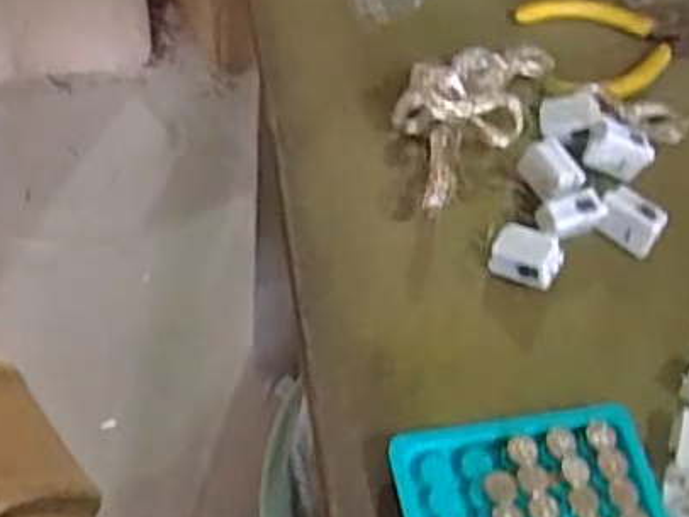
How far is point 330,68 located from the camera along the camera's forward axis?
47.3 centimetres

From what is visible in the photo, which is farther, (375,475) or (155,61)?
(155,61)

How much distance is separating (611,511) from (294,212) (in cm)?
18.0

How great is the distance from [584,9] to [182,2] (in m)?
0.91

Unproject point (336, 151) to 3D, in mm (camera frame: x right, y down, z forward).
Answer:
(-3, -48, 440)

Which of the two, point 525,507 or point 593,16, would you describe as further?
point 593,16

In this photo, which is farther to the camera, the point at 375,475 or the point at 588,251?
the point at 588,251

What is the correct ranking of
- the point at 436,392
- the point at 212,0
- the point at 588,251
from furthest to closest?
1. the point at 212,0
2. the point at 588,251
3. the point at 436,392

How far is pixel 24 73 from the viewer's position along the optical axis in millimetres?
1332

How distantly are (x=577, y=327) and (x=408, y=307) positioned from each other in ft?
0.23

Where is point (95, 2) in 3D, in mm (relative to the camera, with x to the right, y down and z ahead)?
(-315, -324, 1255)

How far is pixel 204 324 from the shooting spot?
1.22 m

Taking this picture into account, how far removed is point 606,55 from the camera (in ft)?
1.64

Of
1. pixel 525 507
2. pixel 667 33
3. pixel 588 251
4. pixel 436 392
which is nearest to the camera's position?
pixel 525 507

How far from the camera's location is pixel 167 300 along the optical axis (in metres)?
1.24

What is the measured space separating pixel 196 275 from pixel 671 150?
855mm

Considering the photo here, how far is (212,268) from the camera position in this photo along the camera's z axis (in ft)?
4.06

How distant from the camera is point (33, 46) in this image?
1291mm

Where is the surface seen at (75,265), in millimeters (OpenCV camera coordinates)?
(-344, 9, 1260)

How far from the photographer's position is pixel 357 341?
0.39 meters

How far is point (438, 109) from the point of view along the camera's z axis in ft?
1.41

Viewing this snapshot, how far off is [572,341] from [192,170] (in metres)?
0.99

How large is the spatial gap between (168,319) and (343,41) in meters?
0.80
